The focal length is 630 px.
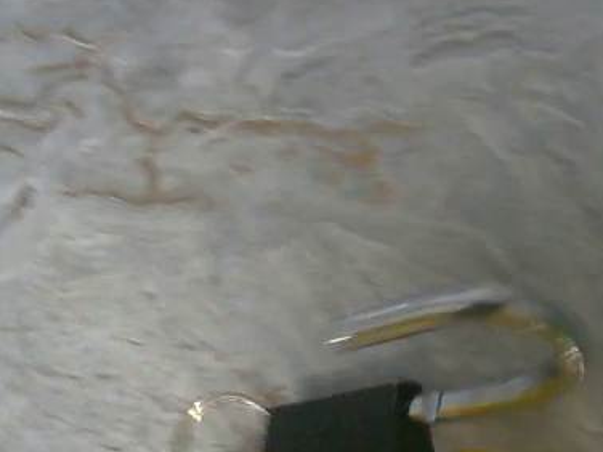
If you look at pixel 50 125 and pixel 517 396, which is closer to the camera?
pixel 517 396

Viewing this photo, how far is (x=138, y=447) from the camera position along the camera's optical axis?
141mm

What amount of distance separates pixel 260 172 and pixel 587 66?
60 mm

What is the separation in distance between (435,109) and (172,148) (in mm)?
59

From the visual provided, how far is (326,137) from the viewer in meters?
0.11

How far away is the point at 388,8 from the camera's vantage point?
0.10 meters

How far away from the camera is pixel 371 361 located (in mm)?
107

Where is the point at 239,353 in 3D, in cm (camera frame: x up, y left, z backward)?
(-2.5, 1.2, -12.4)

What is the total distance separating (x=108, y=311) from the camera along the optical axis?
146 mm

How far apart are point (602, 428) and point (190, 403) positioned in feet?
0.27

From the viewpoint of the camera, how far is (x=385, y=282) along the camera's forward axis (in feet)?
0.34

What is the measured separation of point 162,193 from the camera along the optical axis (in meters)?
0.14

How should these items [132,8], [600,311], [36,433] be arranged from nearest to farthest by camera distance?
[600,311] → [132,8] → [36,433]

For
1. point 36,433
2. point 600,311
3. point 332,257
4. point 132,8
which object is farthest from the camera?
point 36,433

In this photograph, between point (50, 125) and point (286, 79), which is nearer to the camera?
point (286, 79)

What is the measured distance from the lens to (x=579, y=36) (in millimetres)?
86

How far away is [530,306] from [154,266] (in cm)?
8.0

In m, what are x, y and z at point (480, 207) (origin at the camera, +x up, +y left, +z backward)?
(0.003, -0.028, -0.095)

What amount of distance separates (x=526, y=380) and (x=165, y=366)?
7.7 cm

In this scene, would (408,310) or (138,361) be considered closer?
(408,310)

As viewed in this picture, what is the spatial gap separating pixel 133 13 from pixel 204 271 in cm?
5.8

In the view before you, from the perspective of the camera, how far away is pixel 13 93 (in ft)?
0.54

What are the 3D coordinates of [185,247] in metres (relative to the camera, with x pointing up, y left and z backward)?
(-0.005, 0.024, -0.132)
